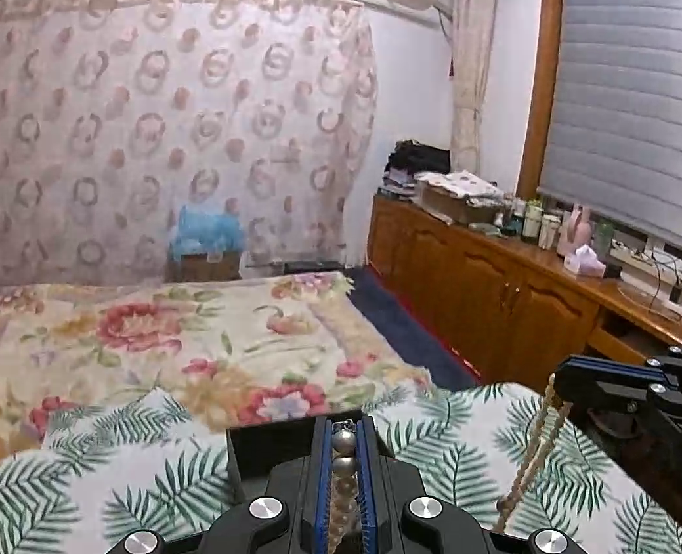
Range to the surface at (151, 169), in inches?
The camera is 72.4 in from the surface at (151, 169).
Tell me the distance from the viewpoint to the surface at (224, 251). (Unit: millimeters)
I'd say 1986 mm.
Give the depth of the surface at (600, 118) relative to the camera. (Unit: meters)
It's roughly 1.534 m from the lens.
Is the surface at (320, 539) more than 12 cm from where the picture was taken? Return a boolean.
False
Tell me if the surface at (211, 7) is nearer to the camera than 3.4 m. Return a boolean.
True
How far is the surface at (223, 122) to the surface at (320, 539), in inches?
Estimated: 84.1 in.
